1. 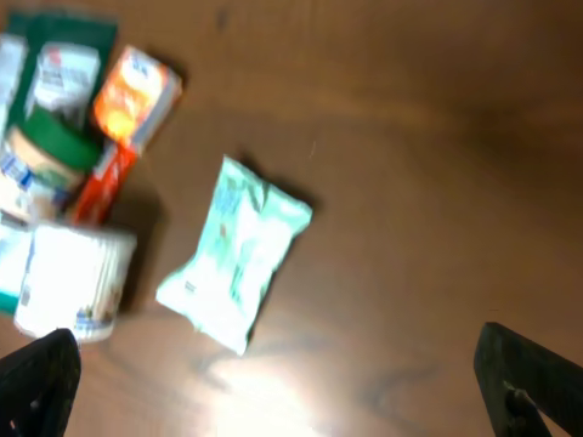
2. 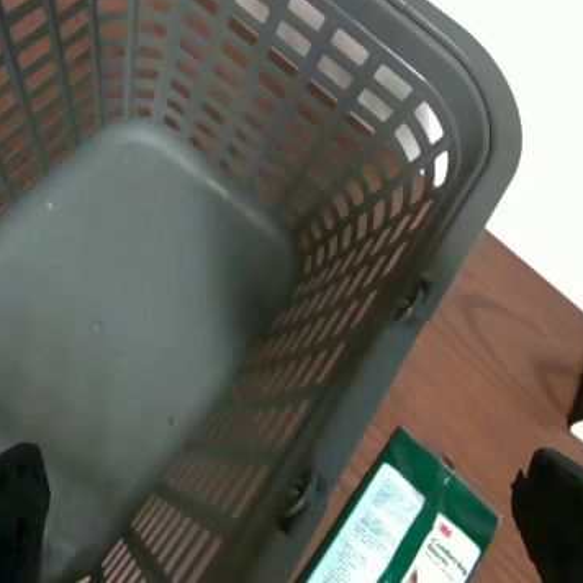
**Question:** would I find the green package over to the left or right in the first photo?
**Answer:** Left

